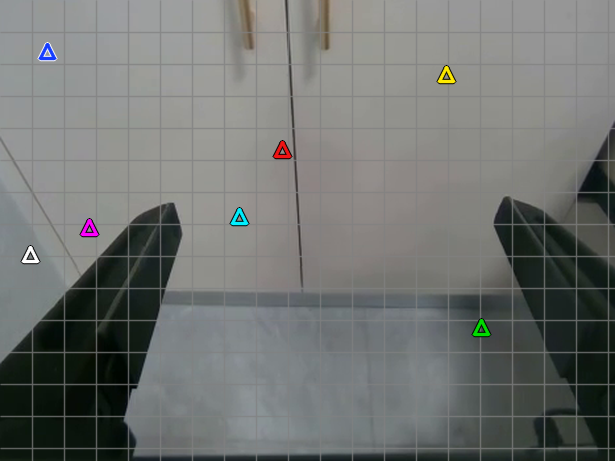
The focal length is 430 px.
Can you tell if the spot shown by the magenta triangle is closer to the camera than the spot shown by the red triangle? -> No.
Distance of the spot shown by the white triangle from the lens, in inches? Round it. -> Around 26 inches.
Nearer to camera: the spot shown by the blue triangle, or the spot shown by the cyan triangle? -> The spot shown by the blue triangle.
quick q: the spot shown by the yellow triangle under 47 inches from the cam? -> Yes.
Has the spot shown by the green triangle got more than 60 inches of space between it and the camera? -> No.
